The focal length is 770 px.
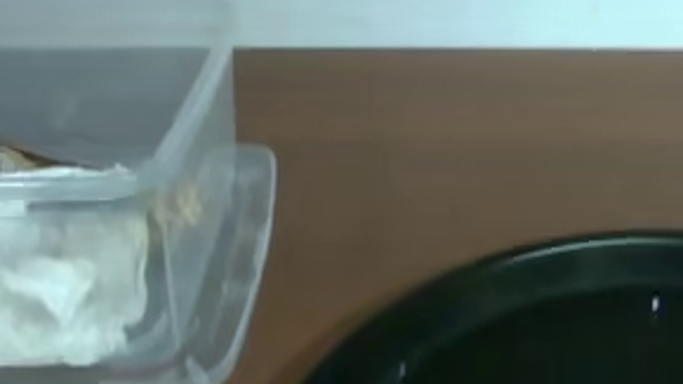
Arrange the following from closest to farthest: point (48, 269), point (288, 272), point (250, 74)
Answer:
1. point (48, 269)
2. point (288, 272)
3. point (250, 74)

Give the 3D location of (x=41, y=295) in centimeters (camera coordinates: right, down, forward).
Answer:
(-11.9, 4.1, 31.7)

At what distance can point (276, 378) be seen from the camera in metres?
0.327

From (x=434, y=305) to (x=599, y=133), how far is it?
0.217 m

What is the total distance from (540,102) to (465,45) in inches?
4.24

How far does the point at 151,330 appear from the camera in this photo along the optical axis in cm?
33.0

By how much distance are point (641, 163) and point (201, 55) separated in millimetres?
268

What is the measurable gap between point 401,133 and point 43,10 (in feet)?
1.052

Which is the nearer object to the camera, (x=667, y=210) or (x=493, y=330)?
(x=493, y=330)

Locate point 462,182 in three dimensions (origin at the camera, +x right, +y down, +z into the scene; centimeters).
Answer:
(7.2, -0.6, 44.6)

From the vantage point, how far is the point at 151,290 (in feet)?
1.017

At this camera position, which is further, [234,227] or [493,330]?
[234,227]

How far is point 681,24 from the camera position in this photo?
1.930 feet

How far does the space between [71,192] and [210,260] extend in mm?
123

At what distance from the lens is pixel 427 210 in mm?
424

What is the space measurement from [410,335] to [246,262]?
0.099 m

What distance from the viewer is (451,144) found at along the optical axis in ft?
1.586

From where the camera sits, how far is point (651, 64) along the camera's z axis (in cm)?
57.3

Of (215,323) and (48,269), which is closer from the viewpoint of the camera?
(48,269)

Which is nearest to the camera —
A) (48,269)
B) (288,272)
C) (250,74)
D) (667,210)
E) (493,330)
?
(48,269)

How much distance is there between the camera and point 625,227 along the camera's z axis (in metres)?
0.403

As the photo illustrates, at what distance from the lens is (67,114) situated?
457 mm

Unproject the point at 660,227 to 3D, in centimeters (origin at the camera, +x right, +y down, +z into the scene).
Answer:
(17.3, 1.9, 40.1)
